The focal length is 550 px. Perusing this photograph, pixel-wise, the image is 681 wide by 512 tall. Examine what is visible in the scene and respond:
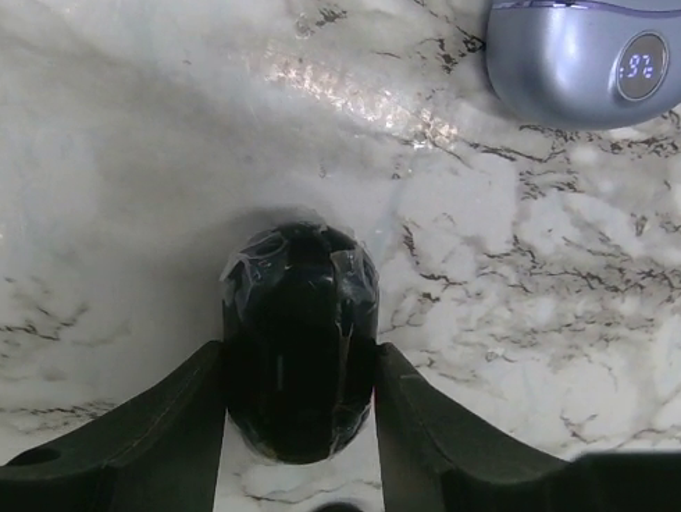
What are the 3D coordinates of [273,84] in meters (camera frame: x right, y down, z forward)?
(-0.016, -0.041, 0.133)

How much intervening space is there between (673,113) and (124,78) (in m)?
0.17

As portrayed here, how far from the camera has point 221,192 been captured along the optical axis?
137 mm

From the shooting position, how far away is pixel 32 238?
0.407 feet

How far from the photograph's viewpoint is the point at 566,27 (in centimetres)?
12.8

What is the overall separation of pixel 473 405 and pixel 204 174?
0.406 ft

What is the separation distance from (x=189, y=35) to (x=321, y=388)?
0.09m

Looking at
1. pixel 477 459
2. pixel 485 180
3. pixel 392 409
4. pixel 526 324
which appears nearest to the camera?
pixel 477 459

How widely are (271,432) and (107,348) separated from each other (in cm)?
4.8

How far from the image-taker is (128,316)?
0.452 feet

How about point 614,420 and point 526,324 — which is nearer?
point 526,324

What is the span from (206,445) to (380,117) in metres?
0.09

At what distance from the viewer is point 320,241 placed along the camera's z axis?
131 millimetres

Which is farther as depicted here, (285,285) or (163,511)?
(285,285)

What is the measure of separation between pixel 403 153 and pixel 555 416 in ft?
0.42

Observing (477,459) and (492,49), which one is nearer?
(477,459)

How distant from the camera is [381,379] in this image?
125mm

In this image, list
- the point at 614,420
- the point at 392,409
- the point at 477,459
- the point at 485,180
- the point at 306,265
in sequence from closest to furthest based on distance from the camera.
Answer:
the point at 477,459, the point at 392,409, the point at 306,265, the point at 485,180, the point at 614,420

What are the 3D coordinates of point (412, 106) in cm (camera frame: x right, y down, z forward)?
(1.9, -4.0, 14.8)

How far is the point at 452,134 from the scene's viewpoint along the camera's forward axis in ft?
0.51

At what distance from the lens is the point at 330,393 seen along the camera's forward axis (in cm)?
13.1

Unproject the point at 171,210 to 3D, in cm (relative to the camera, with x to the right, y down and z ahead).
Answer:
(-4.2, -1.1, 13.4)

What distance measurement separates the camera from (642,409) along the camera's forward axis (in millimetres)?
231
